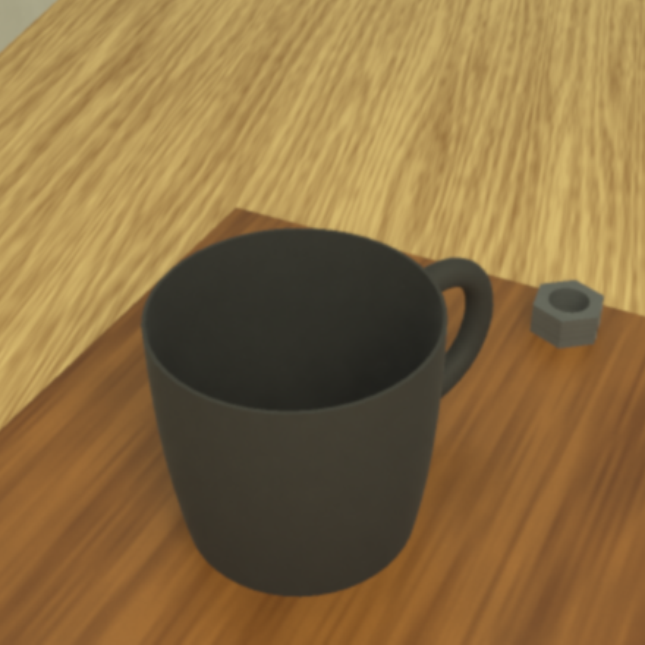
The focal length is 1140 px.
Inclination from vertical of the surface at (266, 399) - 8 degrees
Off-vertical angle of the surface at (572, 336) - 0 degrees
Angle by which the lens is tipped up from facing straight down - 52 degrees
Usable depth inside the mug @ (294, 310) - 7.6 centimetres
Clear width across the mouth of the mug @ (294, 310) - 8.7 centimetres
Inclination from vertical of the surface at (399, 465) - 3 degrees
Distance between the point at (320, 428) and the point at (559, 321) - 16.8 centimetres
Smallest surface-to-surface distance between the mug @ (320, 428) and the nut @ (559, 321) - 5.1 centimetres
